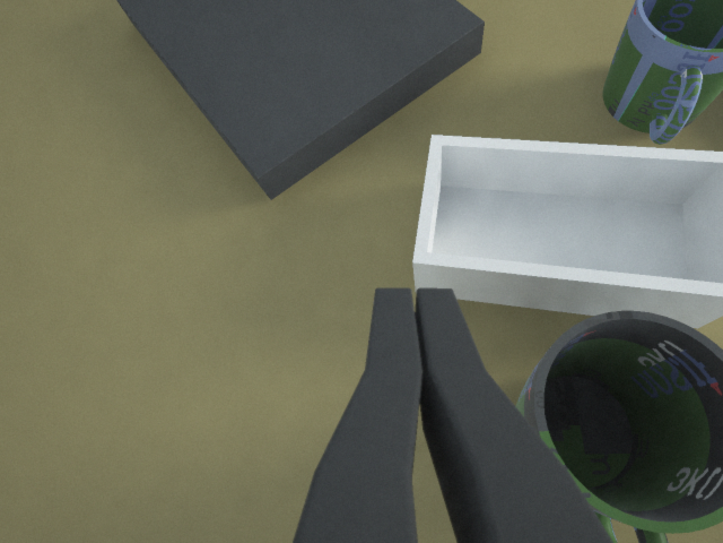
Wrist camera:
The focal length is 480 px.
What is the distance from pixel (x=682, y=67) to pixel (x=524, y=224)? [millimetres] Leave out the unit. 125
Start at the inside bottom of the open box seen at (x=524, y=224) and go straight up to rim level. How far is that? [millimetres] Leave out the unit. 47
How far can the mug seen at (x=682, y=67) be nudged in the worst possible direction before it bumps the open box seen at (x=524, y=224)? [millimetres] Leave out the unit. 20
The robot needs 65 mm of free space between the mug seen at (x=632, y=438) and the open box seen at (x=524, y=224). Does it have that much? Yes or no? no
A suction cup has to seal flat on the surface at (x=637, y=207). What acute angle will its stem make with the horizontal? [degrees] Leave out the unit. 89
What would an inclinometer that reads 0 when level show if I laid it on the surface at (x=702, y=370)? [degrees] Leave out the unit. 88
